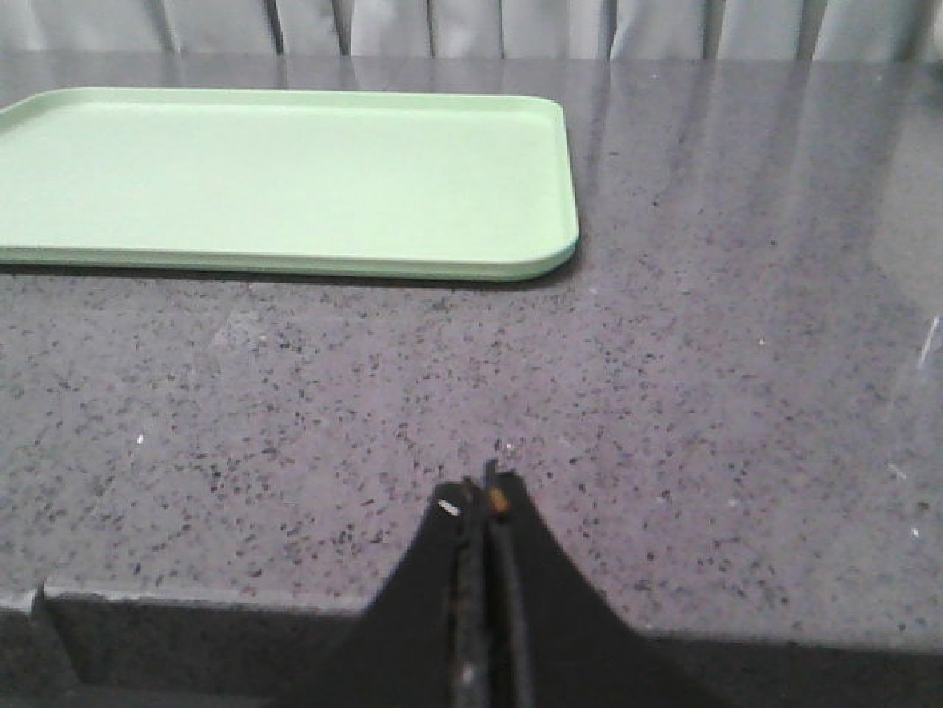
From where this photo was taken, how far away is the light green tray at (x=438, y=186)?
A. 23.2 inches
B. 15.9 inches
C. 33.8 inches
B
